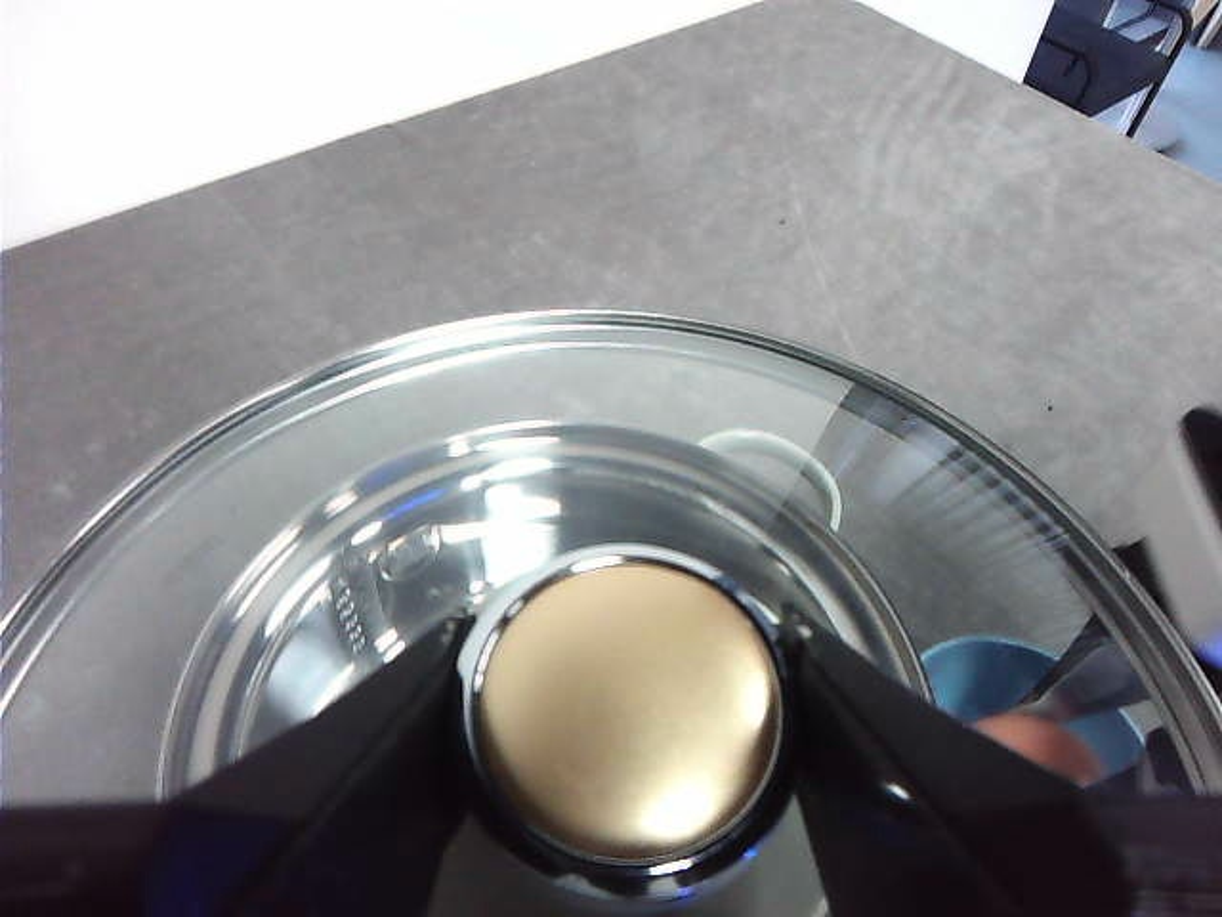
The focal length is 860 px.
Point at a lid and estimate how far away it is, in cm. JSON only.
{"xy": [426, 476], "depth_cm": 18.5}
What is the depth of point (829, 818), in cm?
10.3
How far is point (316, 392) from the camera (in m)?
0.19
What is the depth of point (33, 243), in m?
0.61
